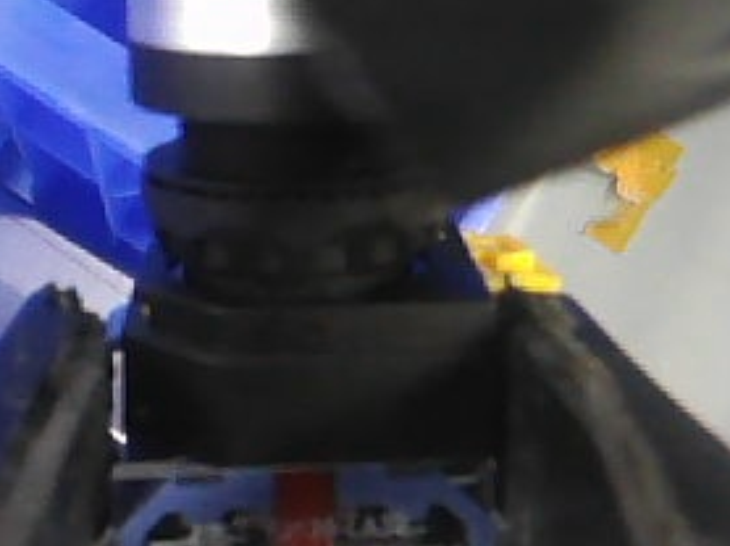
[INFO] deeper of the surface at x=98, y=297 and the surface at x=610, y=216: the surface at x=610, y=216
[INFO] distance from camera to the surface at x=718, y=53: 2.9 inches
[INFO] the surface at x=552, y=402 to the surface at x=610, y=216 dist: 44.7 inches
[INFO] camera range to the surface at x=171, y=308: 4.5 inches
